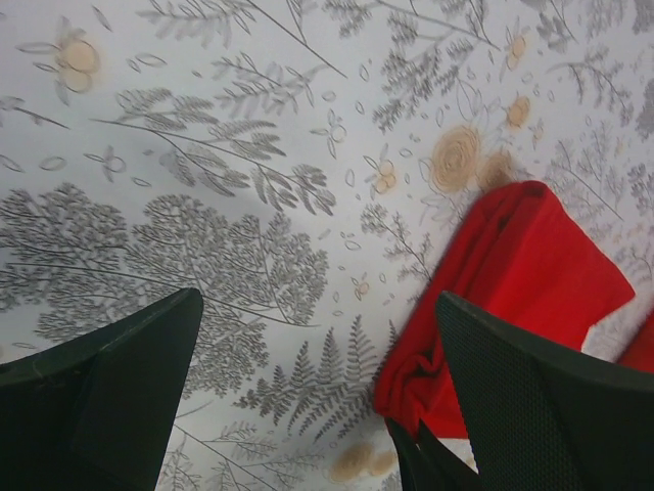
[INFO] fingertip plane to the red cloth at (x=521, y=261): 2.8in
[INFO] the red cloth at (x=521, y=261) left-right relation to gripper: right
